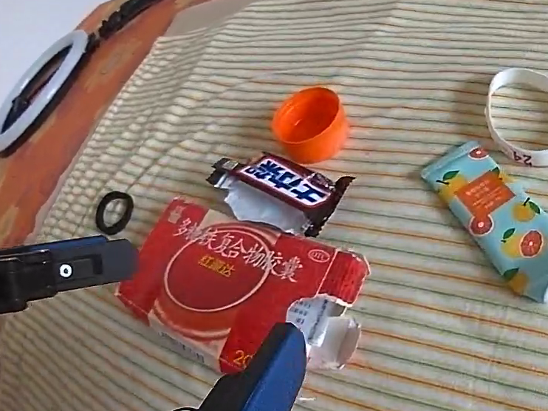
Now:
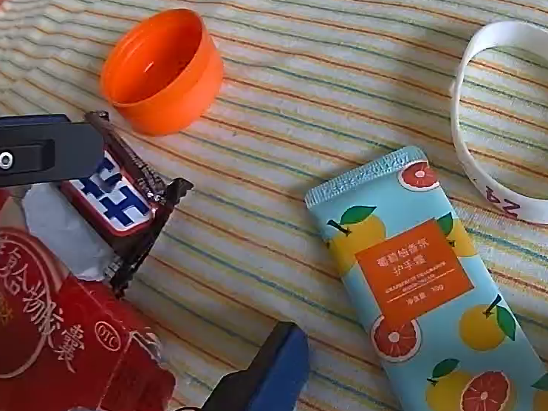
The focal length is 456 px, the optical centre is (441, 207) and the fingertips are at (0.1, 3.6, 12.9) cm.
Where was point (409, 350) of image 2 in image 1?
[489, 229]
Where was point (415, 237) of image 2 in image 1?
[482, 179]
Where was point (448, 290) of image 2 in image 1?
[503, 198]
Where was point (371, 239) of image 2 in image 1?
[460, 184]
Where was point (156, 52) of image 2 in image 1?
[302, 113]
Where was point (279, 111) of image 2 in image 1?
[390, 137]
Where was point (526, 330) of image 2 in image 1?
[547, 215]
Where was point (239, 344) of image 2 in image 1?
[398, 253]
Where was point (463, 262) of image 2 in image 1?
[508, 185]
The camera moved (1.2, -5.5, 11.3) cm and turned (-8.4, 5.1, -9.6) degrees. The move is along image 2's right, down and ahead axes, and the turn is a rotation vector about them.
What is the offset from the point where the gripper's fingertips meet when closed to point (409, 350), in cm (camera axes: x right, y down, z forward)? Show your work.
Same point in image 1: (489, 229)
Lens distortion: small
With the camera's turn undone = (489, 229) rotated by (8.4, -5.1, 9.6) degrees = (450, 167)
Disparity in y = 167 - 350 = -183 px
Pixels from centre = 167 - 207 = -40 px
Depth = (focal length × move down - pixels from centre × move ahead) / disparity = (456 × (-5.5) - (-40) × 11.3) / (-183) = (-2508 - (-452)) / (-183) = -2056 / (-183) = 11.2 cm
Right of the camera ≈ -0.8 cm
Down from the camera ≈ 3.7 cm
From the fingertips = (right, down, depth) - fingertips = (-0.8, 3.7, 11.2) - (0.1, 3.6, 12.9) = (-0.9, 0.1, -1.7) cm
Would closing now pinch that exact spot? yes
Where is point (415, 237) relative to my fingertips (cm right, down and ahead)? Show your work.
Same point in image 1: (482, 179)
Lens distortion: small
With the camera's turn undone = (482, 179) rotated by (8.4, -5.1, 9.6) degrees = (452, 115)
Disparity in y = 115 - 237 = -122 px
Pixels from centre = 115 - 207 = -92 px
Depth = (focal length × move down - pixels from centre × move ahead) / disparity = (456 × (-5.5) - (-92) × 11.3) / (-122) = (-2508 - (-1039.6)) / (-122) = -1468.4 / (-122) = 12.0 cm
Right of the camera = (x - centre x) × depth / focal length = (415 - 441) × 12.0 / 456 = -0.7 cm
Down from the camera = (y - centre y) × depth / focal length = (237 - 207) × 12.0 / 456 = 0.8 cm
From the fingertips = (right, down, depth) - fingertips = (-0.7, 0.8, 12.0) - (0.1, 3.6, 12.9) = (-0.8, -2.8, -0.9) cm
Would closing now pinch that exact spot? no
